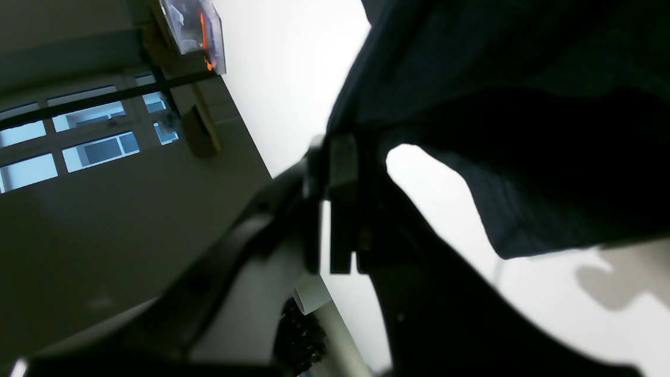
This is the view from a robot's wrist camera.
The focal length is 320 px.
Q1. Is the point at (600, 248) or is the point at (210, 26) the farther one from the camera?
A1. point at (210, 26)

Q2. What distance separates the point at (160, 154) from the camera? Use cm. Digits only.
A2. 215.8

Q3. Which has the lower depth value, the point at (594, 262) or the point at (87, 259)?
A3. point at (594, 262)

Q4. I'm wondering how far the point at (210, 26) is from the point at (87, 259). Use cm. Digits only.
A4. 194.2

Q5. Please determine whether the point at (595, 282) is closer to the camera than the point at (58, 229). (Y/N)
A5. Y

